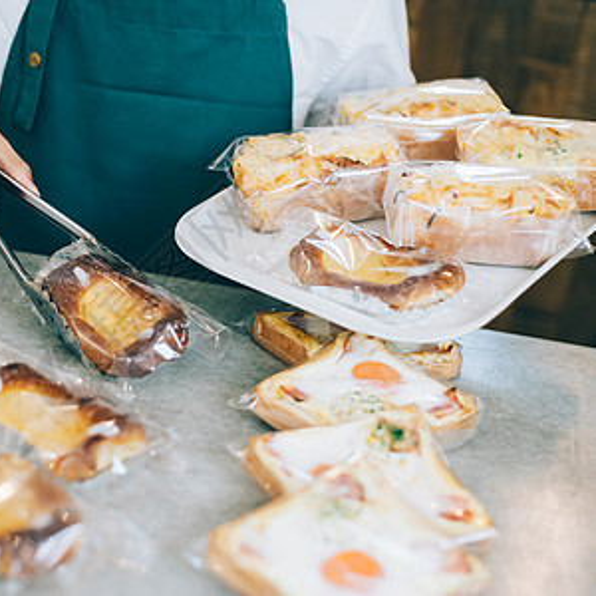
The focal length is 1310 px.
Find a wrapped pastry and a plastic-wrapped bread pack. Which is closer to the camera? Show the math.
Wrapped pastry: at (479, 213), depth ≈ 96.4 cm
Plastic-wrapped bread pack: at (4, 513), depth ≈ 74.6 cm
Depths: 74.6 < 96.4
Closer to the camera: plastic-wrapped bread pack
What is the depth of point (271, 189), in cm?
102.4
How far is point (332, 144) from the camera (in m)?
1.060
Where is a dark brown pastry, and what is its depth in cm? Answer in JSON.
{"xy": [54, 420], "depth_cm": 82.8}
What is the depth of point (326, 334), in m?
0.948
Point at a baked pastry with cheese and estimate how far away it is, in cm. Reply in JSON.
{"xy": [382, 451], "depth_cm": 81.5}
